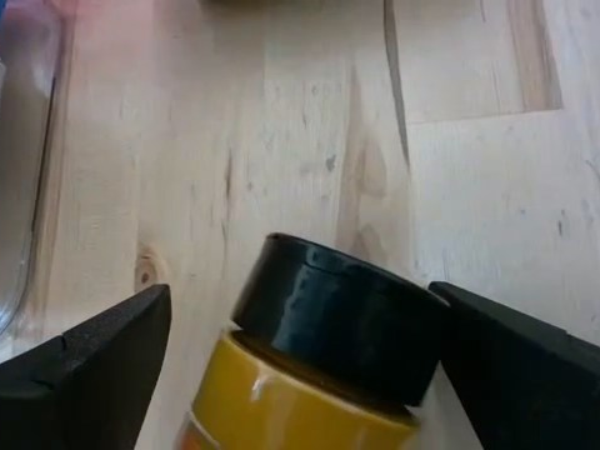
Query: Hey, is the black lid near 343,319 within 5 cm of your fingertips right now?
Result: yes
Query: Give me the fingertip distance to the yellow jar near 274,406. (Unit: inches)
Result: 1.4
